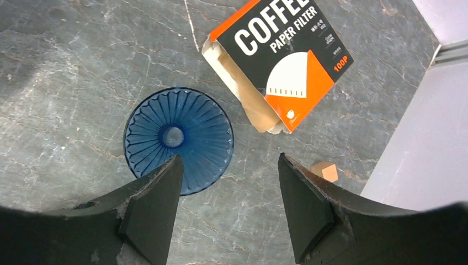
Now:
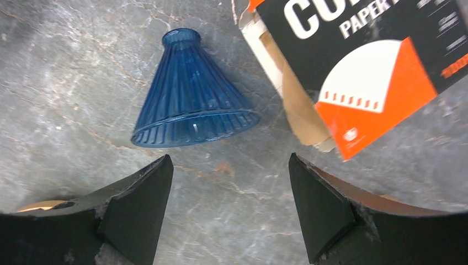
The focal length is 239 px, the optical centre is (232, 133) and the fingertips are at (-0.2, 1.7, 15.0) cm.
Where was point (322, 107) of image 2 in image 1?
[269, 98]
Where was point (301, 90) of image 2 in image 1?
[254, 89]
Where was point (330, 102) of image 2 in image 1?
[273, 94]
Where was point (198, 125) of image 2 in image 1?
[183, 127]
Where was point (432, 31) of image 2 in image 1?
[323, 45]
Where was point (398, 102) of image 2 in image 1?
[314, 90]
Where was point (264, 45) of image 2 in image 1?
[221, 64]
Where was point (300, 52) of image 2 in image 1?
[249, 64]
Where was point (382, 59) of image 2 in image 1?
[299, 63]
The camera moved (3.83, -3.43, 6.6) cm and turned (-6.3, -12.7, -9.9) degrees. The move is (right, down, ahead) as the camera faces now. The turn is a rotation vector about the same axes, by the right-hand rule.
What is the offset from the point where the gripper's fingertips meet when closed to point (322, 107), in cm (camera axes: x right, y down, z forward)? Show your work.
Same point in image 1: (269, 98)
Lens distortion: small
Corrected for the turn = (269, 98) rotated by (6.3, 12.7, 9.9) degrees = (336, 80)
Shift in y = 80 - 107 = -27 px
Pixels from centre = 80 - 133 = -53 px
Depth = (focal length * move down - pixels from centre * move ahead) / shift = (239 * (-3.43) - (-53) * 6.6) / (-27) = (-819.77 - (-349.8)) / (-27) = -469.97 / (-27) = 17.4 cm
Right of the camera = (x - centre x) * depth / focal length = (322 - 232) * 17.4 / 239 = 6.6 cm
Down from the camera = (y - centre y) * depth / focal length = (107 - 133) * 17.4 / 239 = -1.9 cm
Offset = (right, down, depth) - fingertips = (6.6, -1.9, 17.4) - (-0.2, 1.7, 15.0) = (6.8, -3.6, 2.4) cm
Between the fingers? no
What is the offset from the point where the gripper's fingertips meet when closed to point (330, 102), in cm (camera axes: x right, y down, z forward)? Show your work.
Same point in image 1: (273, 94)
Lens distortion: small
Corrected for the turn = (273, 94) rotated by (6.3, 12.7, 9.9) degrees = (342, 76)
Shift in y = 76 - 102 = -26 px
Pixels from centre = 76 - 133 = -57 px
Depth = (focal length * move down - pixels from centre * move ahead) / shift = (239 * (-3.43) - (-57) * 6.6) / (-26) = (-819.77 - (-376.2)) / (-26) = -443.57 / (-26) = 17.1 cm
Right of the camera = (x - centre x) * depth / focal length = (330 - 232) * 17.1 / 239 = 7.0 cm
Down from the camera = (y - centre y) * depth / focal length = (102 - 133) * 17.1 / 239 = -2.2 cm
Offset = (right, down, depth) - fingertips = (7.0, -2.2, 17.1) - (-0.2, 1.7, 15.0) = (7.2, -3.9, 2.1) cm
Between the fingers? no
